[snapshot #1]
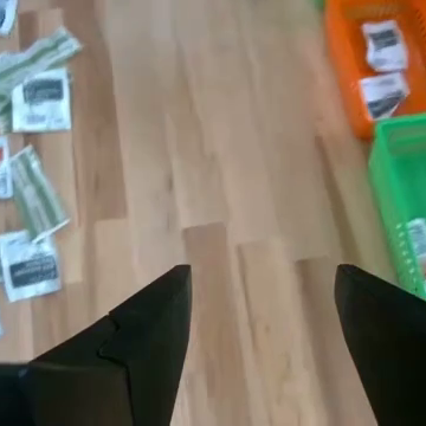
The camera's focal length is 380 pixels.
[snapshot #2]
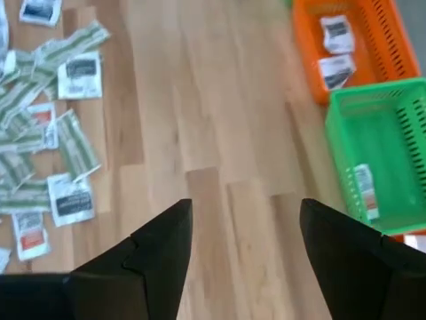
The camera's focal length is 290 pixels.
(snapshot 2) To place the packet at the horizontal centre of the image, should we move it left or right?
right

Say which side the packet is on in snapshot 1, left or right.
left

